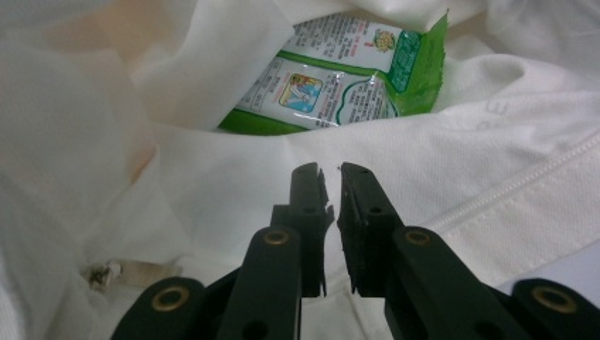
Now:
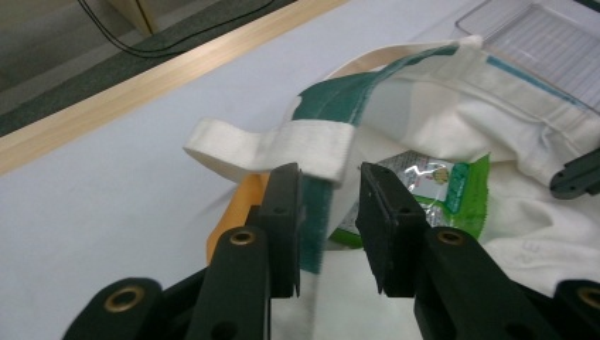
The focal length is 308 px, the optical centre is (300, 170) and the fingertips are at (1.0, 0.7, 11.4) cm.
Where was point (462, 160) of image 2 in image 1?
[412, 25]
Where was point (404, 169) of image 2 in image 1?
[335, 35]
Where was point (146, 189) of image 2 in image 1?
out of view
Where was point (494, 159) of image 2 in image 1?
[455, 17]
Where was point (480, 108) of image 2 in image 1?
out of view
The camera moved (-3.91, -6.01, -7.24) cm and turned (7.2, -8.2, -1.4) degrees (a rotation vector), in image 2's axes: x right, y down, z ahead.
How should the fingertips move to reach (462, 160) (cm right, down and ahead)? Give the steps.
In image 1: (412, 25)
Lens distortion: small
With the camera's turn undone = (412, 25) rotated by (-7.2, 8.2, 1.4) degrees = (461, 66)
Shift in y = 66 − 160 = -94 px
Pixels from centre = 66 − 170 = -104 px
Depth = (focal length × move down − pixels from centre × move ahead) / shift = (308 × (-6.01) − (-104) × (-7.24)) / (-94) = (-1851.08 − 752.96) / (-94) = -2604.04 / (-94) = 27.7 cm
Right of the camera = (x − centre x) × depth / focal length = (462 − 300) × 27.7 / 308 = 14.6 cm
Down from the camera = (y − centre y) × depth / focal length = (160 − 170) × 27.7 / 308 = -0.9 cm
From the fingertips = (right, down, depth) − fingertips = (14.6, -0.9, 27.7) − (1.0, 0.7, 11.4) = (13.6, -1.6, 16.3) cm
Between the fingers? no
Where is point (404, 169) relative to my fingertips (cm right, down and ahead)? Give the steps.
In image 1: (335, 35)
Lens distortion: small
With the camera's turn undone = (335, 35) rotated by (-7.2, 8.2, 1.4) degrees = (381, 77)
Shift in y = 77 − 169 = -92 px
Pixels from centre = 77 − 170 = -93 px
Depth = (focal length × move down − pixels from centre × move ahead) / shift = (308 × (-6.01) − (-93) × (-7.24)) / (-92) = (-1851.08 − 673.32) / (-92) = -2524.4 / (-92) = 27.4 cm
Right of the camera = (x − centre x) × depth / focal length = (404 − 300) × 27.4 / 308 = 9.3 cm
Down from the camera = (y − centre y) × depth / focal length = (169 − 170) × 27.4 / 308 = -0.1 cm
From the fingertips = (right, down, depth) − fingertips = (9.3, -0.1, 27.4) − (1.0, 0.7, 11.4) = (8.3, -0.8, 16.0) cm
Between the fingers? no
